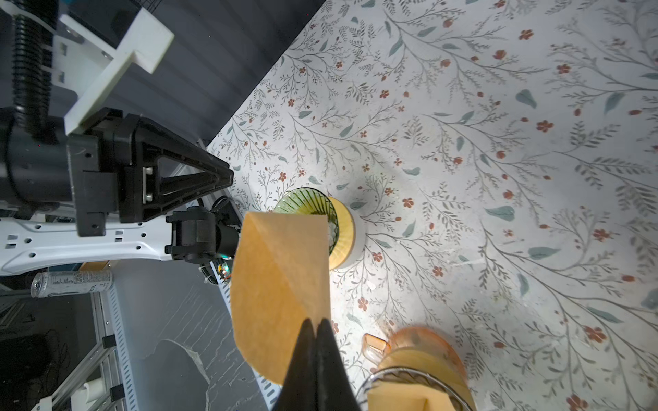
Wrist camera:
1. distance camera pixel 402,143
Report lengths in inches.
15.6
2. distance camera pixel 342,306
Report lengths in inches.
15.2
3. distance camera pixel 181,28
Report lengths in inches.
18.0
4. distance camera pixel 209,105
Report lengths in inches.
23.4
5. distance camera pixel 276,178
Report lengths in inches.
19.7
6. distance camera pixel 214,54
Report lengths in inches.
20.5
